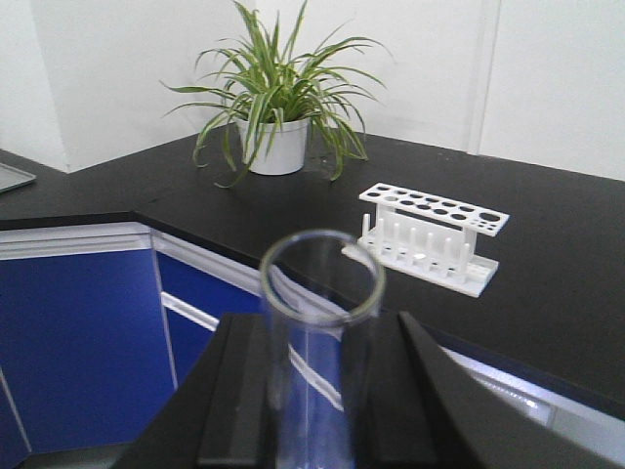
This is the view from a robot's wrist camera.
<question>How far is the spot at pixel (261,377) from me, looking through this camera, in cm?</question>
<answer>9cm</answer>
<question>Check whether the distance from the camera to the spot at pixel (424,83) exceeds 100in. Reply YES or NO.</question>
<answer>NO</answer>
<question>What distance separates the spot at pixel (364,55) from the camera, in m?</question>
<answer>1.36m</answer>
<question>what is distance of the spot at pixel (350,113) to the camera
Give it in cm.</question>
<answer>146cm</answer>
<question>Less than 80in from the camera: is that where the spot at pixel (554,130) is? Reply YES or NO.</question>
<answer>YES</answer>
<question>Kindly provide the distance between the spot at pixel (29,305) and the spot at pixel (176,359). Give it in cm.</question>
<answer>34cm</answer>
